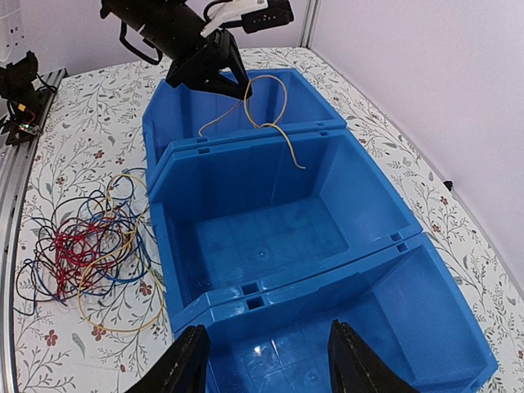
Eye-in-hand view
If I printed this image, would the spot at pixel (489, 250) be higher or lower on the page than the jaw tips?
higher
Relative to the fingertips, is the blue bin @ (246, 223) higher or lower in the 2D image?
higher
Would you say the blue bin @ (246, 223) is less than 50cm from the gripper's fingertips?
yes
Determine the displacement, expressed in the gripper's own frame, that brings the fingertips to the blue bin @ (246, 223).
2.0cm left, then 9.2cm down, then 23.6cm forward
